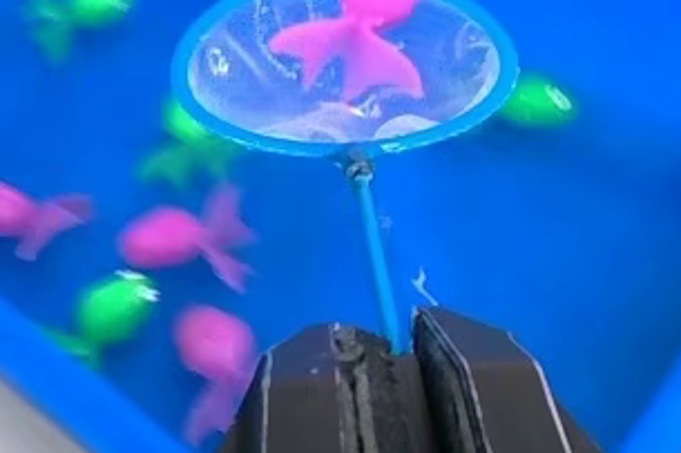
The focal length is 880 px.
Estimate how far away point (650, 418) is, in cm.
16.0
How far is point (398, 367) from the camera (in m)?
0.079
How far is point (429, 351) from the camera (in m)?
0.078
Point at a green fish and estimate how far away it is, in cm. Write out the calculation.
Pixel: (112, 306)
Opposite edges: (82, 294), (133, 333)
Size in pixels = √((133 − 82)² + (333 − 294)²) = 64 px
Actual size ≈ 1.7 cm
Depth = focal length × actual size ÷ size in pixels = 880 × 1.7 ÷ 64 = 23.4 cm
